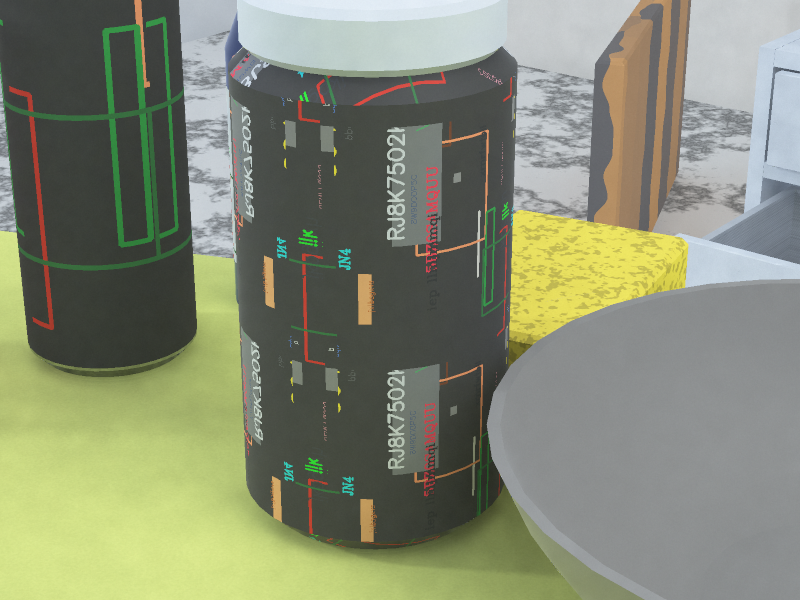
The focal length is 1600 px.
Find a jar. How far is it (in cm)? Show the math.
Pixel: (372, 260)
Opposite edges: (237, 274), (510, 274)
Size in pixels = 510 - 237 = 273 px
Physical size ≈ 6.6 cm
Depth = focal length · physical size / size in pixels = 1600 · 6.6 / 273 = 38.7 cm
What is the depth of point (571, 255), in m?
0.483
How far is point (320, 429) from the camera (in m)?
0.385
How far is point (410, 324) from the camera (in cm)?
37.2
